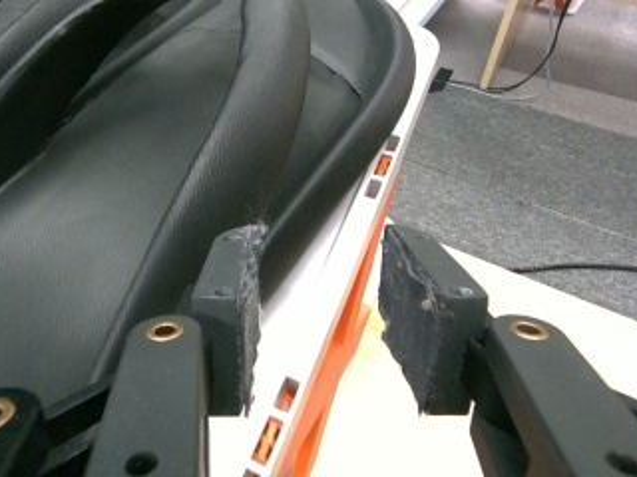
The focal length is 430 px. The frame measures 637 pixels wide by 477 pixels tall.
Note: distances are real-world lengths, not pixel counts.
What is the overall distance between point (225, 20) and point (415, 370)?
0.18 meters

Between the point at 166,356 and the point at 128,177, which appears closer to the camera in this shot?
the point at 166,356

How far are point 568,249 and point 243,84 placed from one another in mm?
1158

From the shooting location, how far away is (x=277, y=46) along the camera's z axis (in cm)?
14.6

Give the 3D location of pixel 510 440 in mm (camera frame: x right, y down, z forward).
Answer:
(29, 31, 69)

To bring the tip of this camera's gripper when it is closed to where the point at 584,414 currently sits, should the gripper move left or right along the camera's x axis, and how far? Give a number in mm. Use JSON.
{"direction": "right", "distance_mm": 33}

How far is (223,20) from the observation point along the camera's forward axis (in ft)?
0.65

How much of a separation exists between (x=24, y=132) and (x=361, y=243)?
13.4 centimetres

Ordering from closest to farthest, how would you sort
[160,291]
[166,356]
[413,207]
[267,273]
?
[166,356] → [160,291] → [267,273] → [413,207]

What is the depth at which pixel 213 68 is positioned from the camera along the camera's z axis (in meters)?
0.18

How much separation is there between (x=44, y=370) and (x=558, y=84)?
5.504ft

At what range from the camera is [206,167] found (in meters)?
0.13

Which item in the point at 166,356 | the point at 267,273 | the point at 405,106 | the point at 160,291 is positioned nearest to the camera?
the point at 166,356

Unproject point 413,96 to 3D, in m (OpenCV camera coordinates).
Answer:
(0.043, -0.066, 0.203)

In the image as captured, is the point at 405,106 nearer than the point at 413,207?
Yes

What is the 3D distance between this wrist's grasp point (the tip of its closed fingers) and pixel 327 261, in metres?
0.04

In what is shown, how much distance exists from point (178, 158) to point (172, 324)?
110mm

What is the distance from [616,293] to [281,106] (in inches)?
44.90

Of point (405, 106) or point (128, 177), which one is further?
point (405, 106)

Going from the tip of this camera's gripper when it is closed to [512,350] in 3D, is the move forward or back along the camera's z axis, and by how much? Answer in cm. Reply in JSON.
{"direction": "back", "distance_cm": 4.7}

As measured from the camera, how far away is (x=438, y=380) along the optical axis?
0.08 metres

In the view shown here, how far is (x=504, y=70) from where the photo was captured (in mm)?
1516

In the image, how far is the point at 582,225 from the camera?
1143 mm

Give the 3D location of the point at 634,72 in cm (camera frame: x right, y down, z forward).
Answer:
(102.3, -54.2, 148.2)

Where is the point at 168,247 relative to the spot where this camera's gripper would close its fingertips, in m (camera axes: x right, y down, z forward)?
(-0.043, -0.004, 0.008)

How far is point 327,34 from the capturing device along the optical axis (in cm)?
19.5

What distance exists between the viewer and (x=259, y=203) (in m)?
0.14
